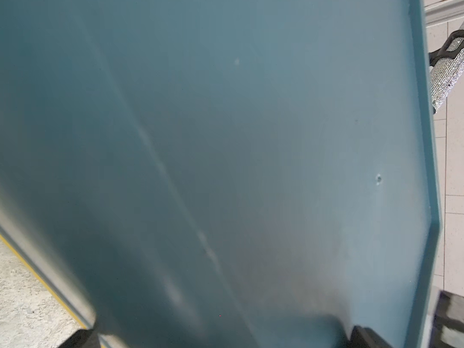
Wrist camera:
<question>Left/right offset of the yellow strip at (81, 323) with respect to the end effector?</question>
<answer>left by 1.4 inches</answer>
